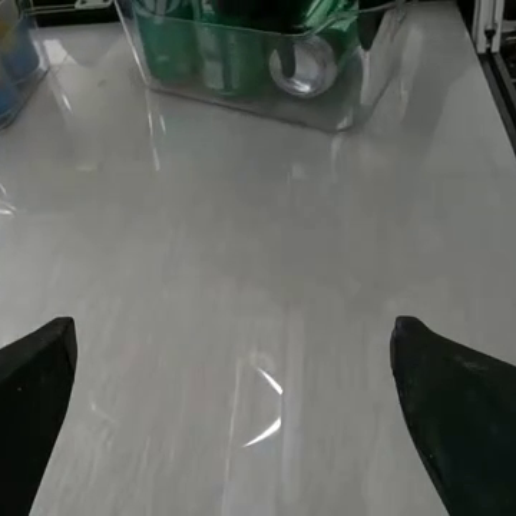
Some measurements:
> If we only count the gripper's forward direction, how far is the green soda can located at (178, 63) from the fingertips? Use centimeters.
39.2 centimeters.
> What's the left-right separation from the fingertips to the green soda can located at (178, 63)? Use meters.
0.025 meters left.
